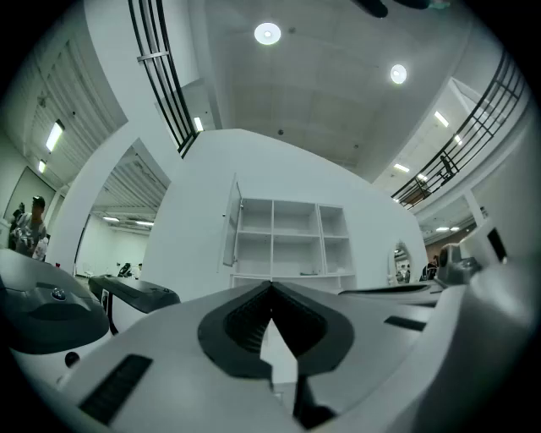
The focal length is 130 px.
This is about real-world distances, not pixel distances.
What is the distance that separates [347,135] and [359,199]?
441.3 cm

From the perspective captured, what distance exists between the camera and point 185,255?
1111mm

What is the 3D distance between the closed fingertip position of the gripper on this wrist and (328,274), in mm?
958

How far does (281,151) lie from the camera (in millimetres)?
1896

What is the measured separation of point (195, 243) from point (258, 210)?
72.2 cm

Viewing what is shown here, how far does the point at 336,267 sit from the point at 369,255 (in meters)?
0.516

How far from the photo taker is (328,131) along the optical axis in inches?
165.58

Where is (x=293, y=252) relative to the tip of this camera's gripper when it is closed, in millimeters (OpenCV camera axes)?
(225, 272, 1061)

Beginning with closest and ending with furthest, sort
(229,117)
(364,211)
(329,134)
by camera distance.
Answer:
(364,211), (229,117), (329,134)

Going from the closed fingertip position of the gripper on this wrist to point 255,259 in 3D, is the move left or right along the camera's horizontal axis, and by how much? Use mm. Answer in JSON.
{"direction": "left", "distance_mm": 127}

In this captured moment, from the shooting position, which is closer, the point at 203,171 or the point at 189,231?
the point at 189,231

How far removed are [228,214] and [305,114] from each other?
512.5cm

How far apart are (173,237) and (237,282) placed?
34.90 inches

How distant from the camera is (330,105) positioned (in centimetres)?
332.3

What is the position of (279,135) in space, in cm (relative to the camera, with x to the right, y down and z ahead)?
(42.2, -336.1, 467.1)

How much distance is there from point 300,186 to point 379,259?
131.3 centimetres

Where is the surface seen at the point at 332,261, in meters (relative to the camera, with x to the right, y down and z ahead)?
(0.613, 0.422, 1.122)

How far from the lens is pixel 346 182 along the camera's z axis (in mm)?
1683

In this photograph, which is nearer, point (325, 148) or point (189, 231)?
point (189, 231)

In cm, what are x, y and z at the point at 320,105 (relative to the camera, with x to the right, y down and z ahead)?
(179.7, -392.4, 339.9)

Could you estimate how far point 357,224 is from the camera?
1.371 metres

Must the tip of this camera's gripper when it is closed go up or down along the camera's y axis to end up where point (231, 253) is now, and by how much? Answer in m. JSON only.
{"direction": "down", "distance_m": 0.171}

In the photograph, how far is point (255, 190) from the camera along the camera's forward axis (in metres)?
1.498

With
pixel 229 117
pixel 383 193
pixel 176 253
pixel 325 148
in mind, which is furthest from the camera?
pixel 325 148

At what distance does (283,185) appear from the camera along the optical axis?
155.8 cm

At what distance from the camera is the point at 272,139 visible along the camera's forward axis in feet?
6.807
